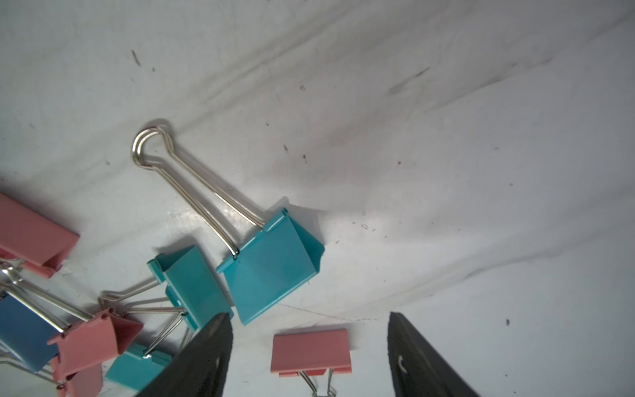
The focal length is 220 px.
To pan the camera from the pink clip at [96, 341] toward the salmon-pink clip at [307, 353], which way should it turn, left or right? right
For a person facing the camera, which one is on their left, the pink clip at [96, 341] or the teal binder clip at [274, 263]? the teal binder clip
